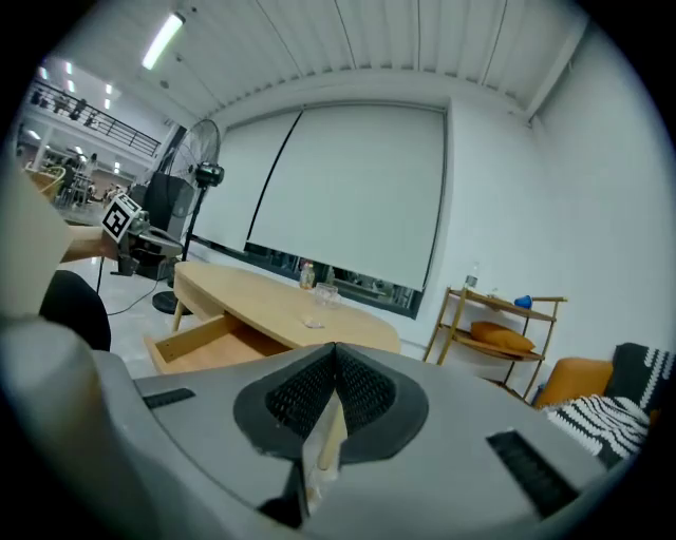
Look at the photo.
Question: Depth to the spot at (417, 130), please. Use centimeters. Number only.
Answer: 118

Question: Could you estimate how far the open drawer located at (202, 339) is from the camera, in centimeters? Number only.
Answer: 31

Question: Tell me the distance between the camera and the spot at (252, 227). Use centimeters. Number only.
Answer: 155

Question: Which has the larger depth value, the spot at (231, 175) or the spot at (326, 297)?
Answer: spot at (231, 175)

Question: Find the distance between the spot at (315, 263) and the camera. Use centimeters. Number only.
Answer: 139

Question: The spot at (296, 220) is how far from the camera, in centimeters? Number only.
Answer: 142

Question: What distance is the spot at (318, 339) from the camera at, in centimeters? Number only.
Answer: 35

Question: I want to know how far the spot at (326, 297) is from the open drawer located at (202, 339). Use centimeters. Number only.
Answer: 44

